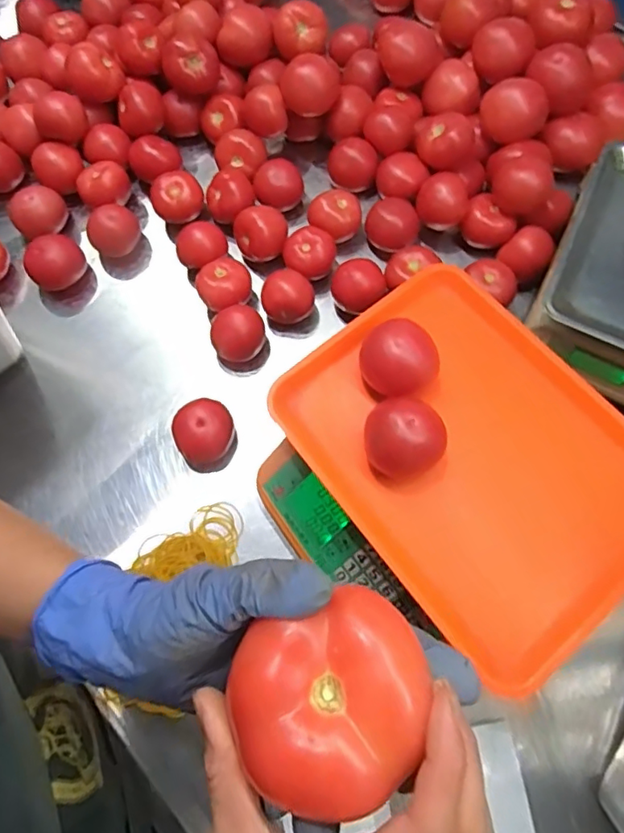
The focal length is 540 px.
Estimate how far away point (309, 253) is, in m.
0.623
